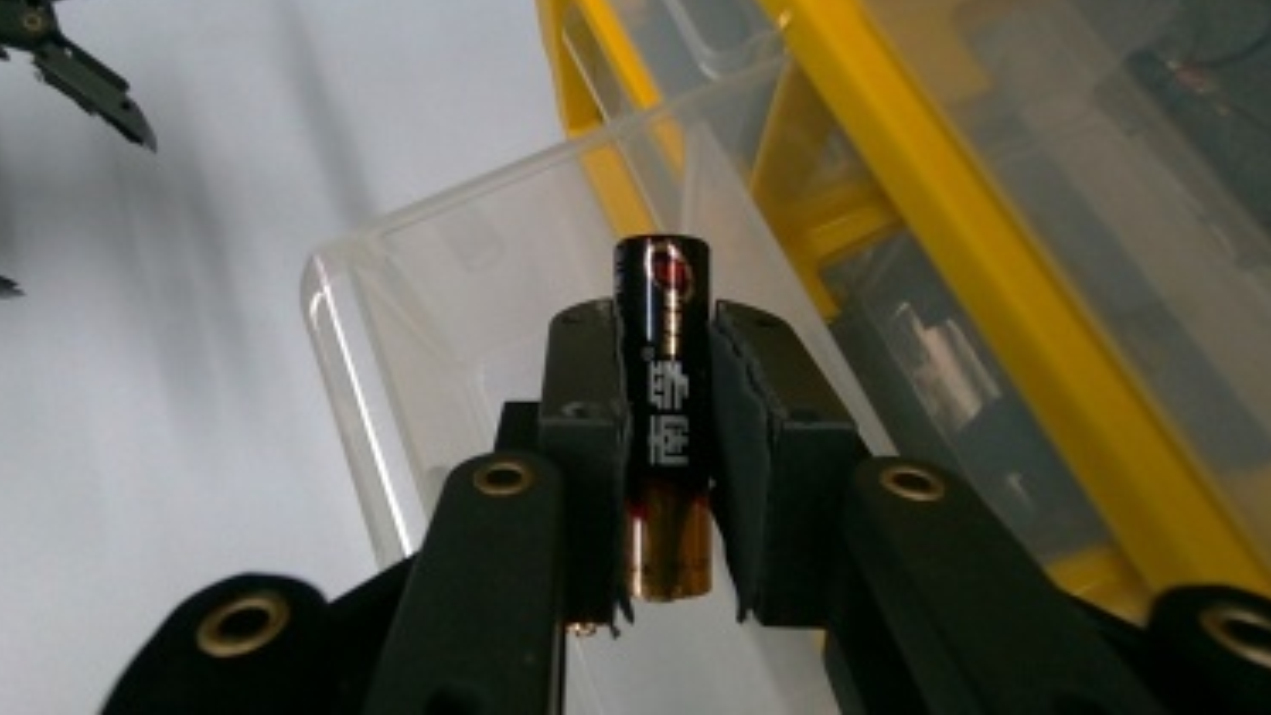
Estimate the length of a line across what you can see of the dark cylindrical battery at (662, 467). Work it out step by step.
Physical size ~ 4.8 cm
Edge pixels: (662, 236), (662, 597)
Size in pixels = 597 - 236 = 361 px
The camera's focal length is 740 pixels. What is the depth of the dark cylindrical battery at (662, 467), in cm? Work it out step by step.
Depth = focal length * physical size / size in pixels = 740 * 4.8 / 361 = 9.8 cm
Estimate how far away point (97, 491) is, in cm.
31.4
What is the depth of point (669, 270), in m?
0.105
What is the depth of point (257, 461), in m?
0.316
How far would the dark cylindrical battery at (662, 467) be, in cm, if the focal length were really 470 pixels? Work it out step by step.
Depth = focal length * physical size / size in pixels = 470 * 4.8 / 361 = 6.2 cm
